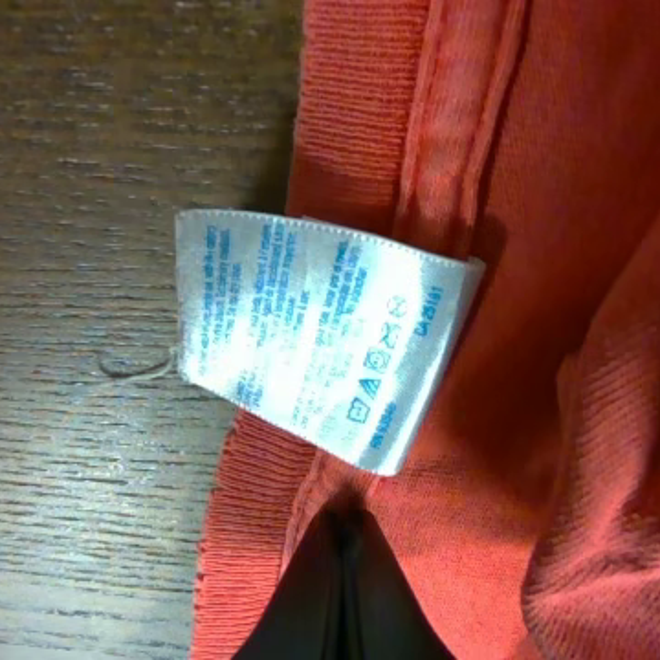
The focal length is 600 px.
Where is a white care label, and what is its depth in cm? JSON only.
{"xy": [325, 308], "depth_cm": 7.9}
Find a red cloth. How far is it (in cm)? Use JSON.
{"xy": [655, 501], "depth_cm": 8.1}
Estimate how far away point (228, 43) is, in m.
0.072
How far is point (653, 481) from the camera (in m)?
0.081
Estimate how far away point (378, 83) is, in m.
0.072
